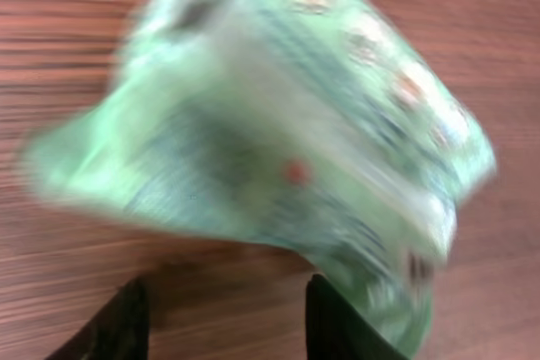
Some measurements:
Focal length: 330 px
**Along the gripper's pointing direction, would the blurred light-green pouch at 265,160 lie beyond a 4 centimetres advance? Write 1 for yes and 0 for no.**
0

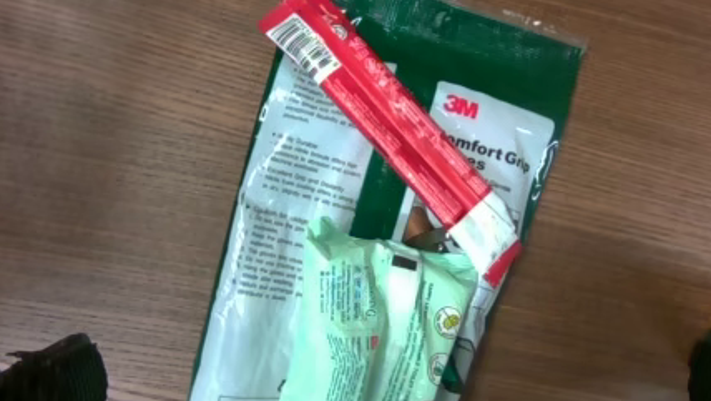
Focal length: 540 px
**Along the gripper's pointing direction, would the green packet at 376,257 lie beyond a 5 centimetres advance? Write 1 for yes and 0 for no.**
1

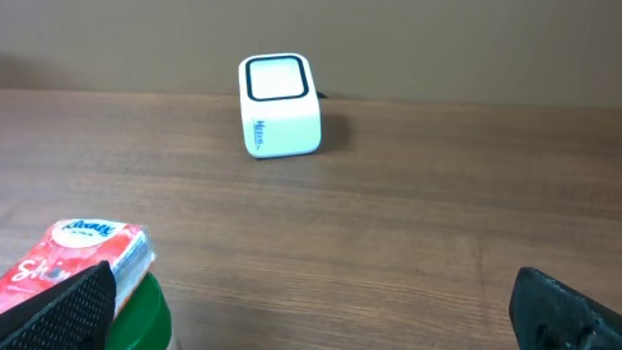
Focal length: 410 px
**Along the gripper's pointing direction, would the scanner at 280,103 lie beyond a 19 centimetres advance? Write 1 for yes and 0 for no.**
1

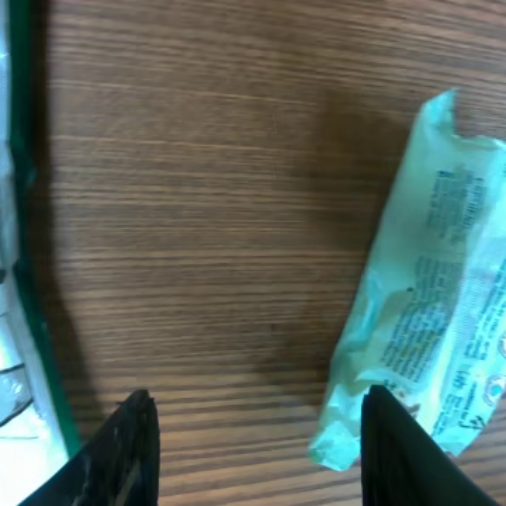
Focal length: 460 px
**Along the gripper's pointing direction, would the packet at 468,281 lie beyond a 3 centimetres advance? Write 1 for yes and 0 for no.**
1

